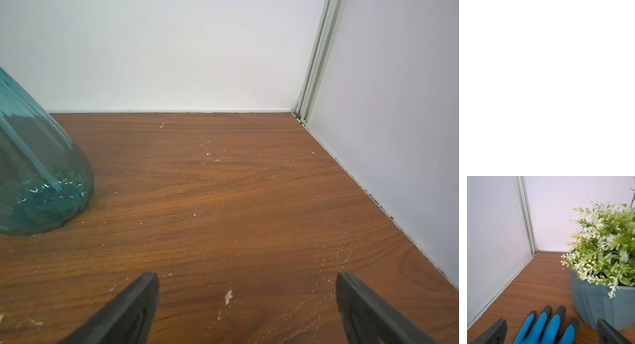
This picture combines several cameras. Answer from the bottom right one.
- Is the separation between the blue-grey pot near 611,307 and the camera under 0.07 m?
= no
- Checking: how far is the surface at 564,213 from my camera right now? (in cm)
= 44.4
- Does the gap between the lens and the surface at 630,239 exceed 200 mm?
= no
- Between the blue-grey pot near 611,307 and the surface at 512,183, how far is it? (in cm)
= 49.2
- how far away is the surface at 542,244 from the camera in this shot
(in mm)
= 553
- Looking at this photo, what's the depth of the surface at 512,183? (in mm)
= 390
